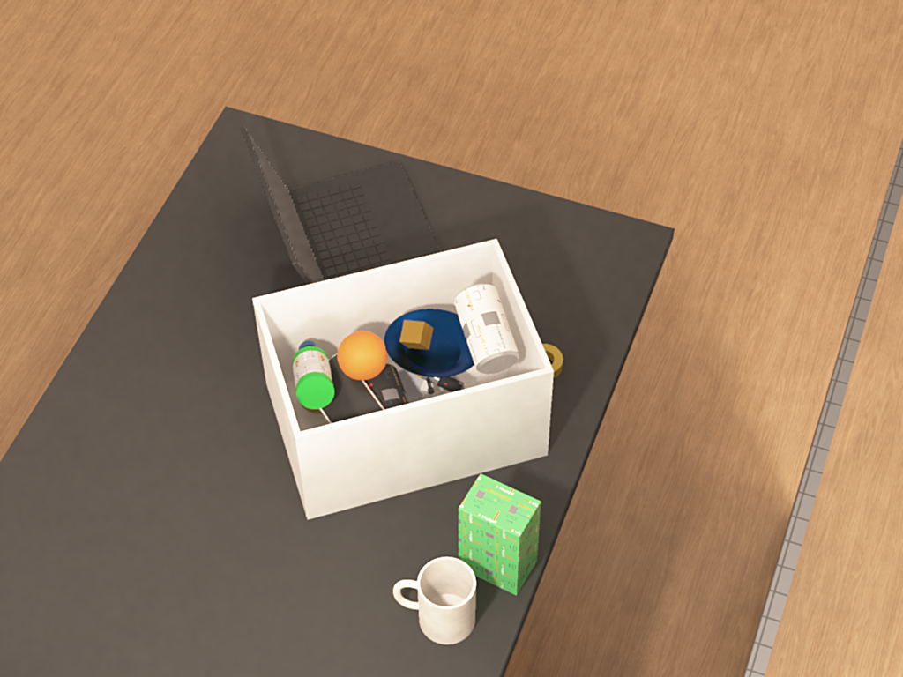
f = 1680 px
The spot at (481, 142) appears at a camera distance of 4.05 m.
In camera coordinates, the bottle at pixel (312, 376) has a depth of 2.44 m.
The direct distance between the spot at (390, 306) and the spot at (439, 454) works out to 0.26 m.
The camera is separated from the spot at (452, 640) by 2.38 m.
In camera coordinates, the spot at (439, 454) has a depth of 2.48 m.
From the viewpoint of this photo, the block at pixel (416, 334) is 2.49 m away.
